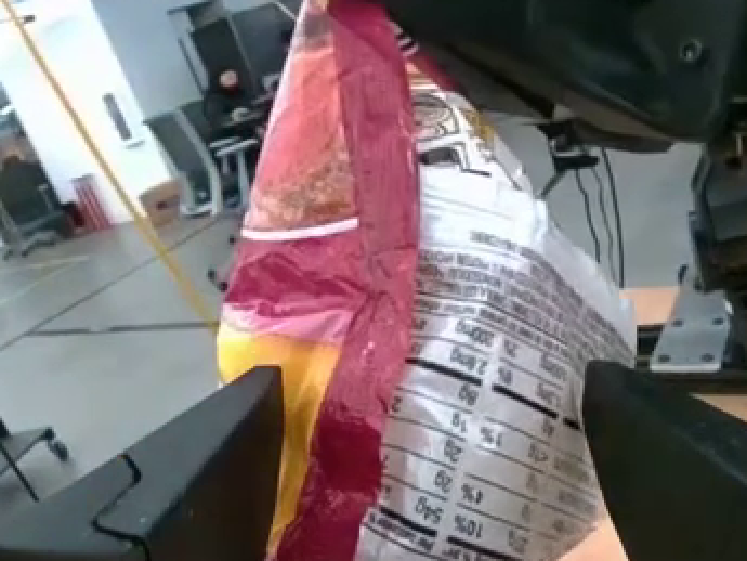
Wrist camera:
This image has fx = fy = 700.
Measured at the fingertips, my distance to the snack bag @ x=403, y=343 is 1.0cm.
